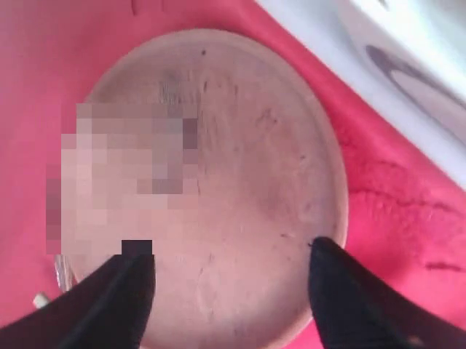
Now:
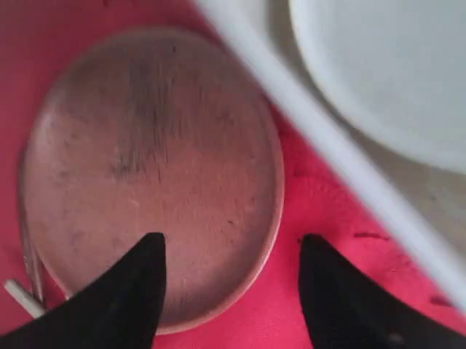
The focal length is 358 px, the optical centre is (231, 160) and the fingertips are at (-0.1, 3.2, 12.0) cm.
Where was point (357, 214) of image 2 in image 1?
[431, 240]
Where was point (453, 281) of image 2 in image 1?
out of view
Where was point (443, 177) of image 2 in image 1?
out of view
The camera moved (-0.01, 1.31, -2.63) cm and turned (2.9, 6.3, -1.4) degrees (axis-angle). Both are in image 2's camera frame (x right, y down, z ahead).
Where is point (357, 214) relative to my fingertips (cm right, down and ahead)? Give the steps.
Match in image 1: (431, 240)
Lens distortion: small
Without the rotation = (431, 240) rotated by (-2.9, -6.3, 1.4) degrees = (382, 259)
Parallax in y = 259 - 214 = 45 px
Pixels from centre = 259 - 160 = 99 px
Depth = (focal length * move down - pixels from centre * move ahead) / parallax = (358 * 1.31 - 99 * (-2.63)) / 45 = (468.98 - (-260.37)) / 45 = 729.35 / 45 = 16.2 cm
Right of the camera = (x - centre x) * depth / focal length = (357 - 231) * 16.2 / 358 = 5.7 cm
Down from the camera = (y - centre y) * depth / focal length = (214 - 160) * 16.2 / 358 = 2.4 cm
Offset = (right, down, depth) - fingertips = (5.7, 2.4, 16.2) - (-0.1, 3.2, 12.0) = (5.8, -0.8, 4.2) cm
Would the fingertips close on that exact spot? no
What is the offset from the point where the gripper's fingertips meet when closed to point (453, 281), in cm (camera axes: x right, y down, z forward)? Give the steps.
Match in image 1: out of view, so can't triangulate
Estimated depth ~ 14.9 cm
Right of the camera = (x - centre x) * depth / focal length = (453 - 231) * 14.9 / 358 = 9.2 cm
Down from the camera = (y - centre y) * depth / focal length = (281 - 160) * 14.9 / 358 = 5.0 cm
Offset = (right, down, depth) - fingertips = (9.2, 5.0, 14.9) - (-0.1, 3.2, 12.0) = (9.3, 1.8, 2.9) cm
Would the fingertips close on that exact spot? no
